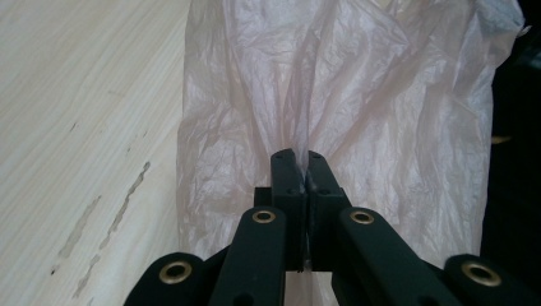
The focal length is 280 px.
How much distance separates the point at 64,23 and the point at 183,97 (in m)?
0.190

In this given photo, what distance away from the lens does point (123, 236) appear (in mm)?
206

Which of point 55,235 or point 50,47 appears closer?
point 55,235

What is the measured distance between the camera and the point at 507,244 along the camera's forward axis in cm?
29.0

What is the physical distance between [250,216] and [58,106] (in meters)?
0.273

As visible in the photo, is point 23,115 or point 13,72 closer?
point 23,115

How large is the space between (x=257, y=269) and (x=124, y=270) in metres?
0.183

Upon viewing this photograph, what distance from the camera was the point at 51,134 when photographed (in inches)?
9.58

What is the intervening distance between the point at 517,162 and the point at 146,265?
16.17 inches

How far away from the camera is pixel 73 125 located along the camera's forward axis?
0.812ft

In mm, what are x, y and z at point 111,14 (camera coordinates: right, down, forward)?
(-182, -159, 314)

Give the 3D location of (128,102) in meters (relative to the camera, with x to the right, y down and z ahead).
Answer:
(-0.134, -0.048, 0.260)

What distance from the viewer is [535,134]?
1.048ft

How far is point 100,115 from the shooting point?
0.830ft

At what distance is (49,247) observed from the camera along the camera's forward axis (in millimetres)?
202

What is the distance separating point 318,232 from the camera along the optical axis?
81 mm

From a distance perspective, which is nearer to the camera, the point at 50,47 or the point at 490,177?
the point at 50,47

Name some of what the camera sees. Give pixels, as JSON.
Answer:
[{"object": "film", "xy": [356, 96]}]
